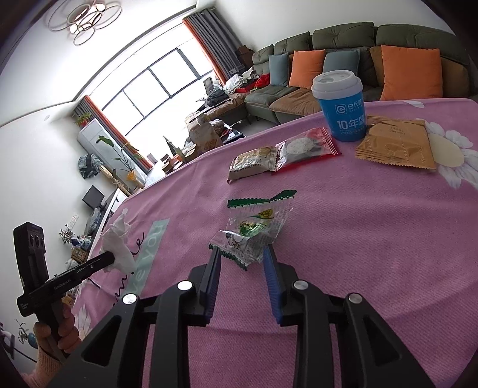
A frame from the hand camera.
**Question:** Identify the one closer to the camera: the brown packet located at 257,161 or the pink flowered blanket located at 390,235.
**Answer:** pink flowered blanket

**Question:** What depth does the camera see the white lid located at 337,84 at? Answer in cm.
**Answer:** 12.8

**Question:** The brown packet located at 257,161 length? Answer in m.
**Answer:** 0.061

